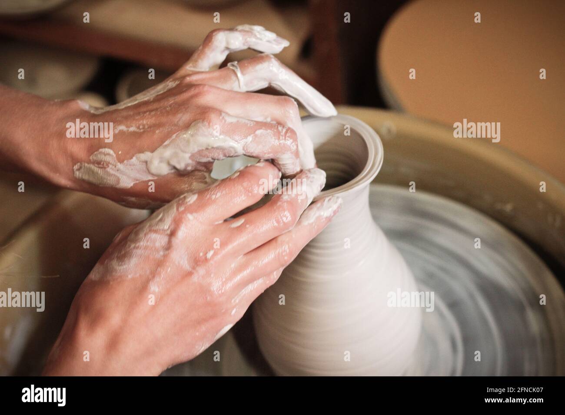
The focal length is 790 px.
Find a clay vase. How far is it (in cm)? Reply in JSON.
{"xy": [341, 277], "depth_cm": 49.9}
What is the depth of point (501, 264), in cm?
59.2
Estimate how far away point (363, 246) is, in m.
0.502
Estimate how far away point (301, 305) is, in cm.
50.7
